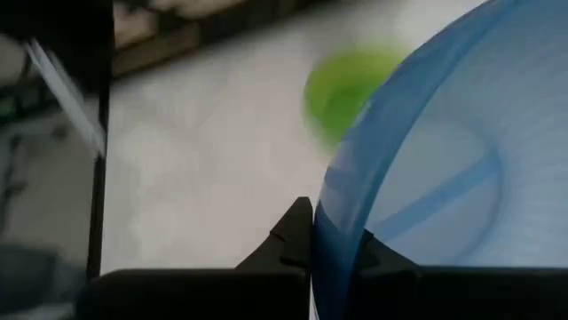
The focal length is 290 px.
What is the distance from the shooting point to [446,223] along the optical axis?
137mm

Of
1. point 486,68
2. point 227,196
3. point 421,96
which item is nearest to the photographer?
point 421,96

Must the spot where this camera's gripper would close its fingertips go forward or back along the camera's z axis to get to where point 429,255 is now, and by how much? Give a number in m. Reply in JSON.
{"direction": "forward", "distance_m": 0.029}

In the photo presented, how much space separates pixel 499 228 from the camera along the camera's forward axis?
140 millimetres

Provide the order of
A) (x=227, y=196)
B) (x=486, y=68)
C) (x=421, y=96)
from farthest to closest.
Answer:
(x=227, y=196) → (x=486, y=68) → (x=421, y=96)

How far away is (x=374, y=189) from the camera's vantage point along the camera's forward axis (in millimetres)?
66

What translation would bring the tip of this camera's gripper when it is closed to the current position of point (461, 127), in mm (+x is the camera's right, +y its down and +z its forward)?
(65, -33, 13)

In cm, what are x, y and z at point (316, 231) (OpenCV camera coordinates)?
(1.0, 2.1, 8.7)

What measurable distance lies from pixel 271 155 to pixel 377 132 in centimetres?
28.5

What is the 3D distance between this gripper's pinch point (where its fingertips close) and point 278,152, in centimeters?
24.8

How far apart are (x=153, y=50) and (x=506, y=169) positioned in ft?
1.491

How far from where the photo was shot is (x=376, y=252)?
66 mm

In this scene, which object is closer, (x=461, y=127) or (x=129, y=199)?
(x=461, y=127)

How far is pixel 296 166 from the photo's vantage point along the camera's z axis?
1.119 feet

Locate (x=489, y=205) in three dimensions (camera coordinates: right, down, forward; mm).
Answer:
(99, 21, 138)

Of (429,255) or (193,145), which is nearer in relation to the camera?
(429,255)

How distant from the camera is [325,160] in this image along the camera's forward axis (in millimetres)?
333

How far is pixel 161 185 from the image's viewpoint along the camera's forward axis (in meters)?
0.377

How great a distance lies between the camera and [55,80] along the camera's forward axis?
0.357 m

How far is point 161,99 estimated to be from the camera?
0.427 meters

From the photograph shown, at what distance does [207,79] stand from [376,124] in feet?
1.271

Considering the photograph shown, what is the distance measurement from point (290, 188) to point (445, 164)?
21.7 centimetres

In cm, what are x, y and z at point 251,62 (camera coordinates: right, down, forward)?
(-4.8, -14.1, 41.2)

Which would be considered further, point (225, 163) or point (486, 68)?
point (225, 163)

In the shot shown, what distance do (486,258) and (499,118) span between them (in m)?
0.068

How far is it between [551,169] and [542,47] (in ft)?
0.193

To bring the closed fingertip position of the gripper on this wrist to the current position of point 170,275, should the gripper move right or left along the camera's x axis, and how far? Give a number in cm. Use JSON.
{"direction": "left", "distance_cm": 2.4}
